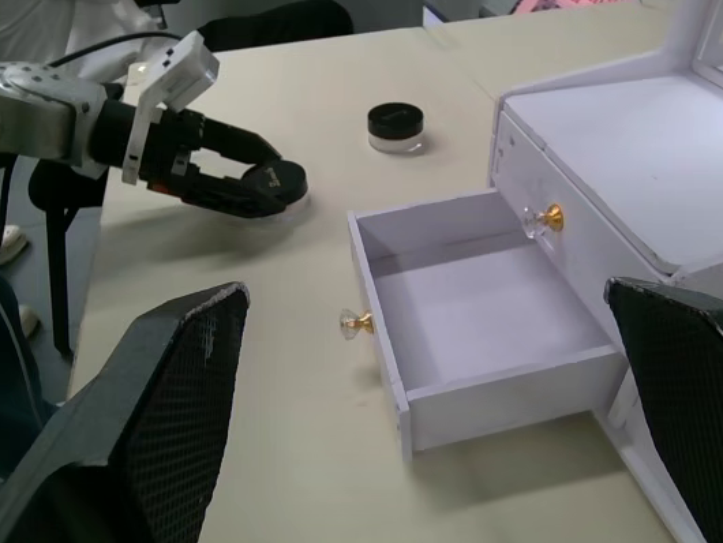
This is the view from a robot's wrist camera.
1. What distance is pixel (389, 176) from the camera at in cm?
48.0 centimetres
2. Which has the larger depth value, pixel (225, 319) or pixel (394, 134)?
pixel (394, 134)
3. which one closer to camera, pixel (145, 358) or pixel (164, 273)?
pixel (145, 358)
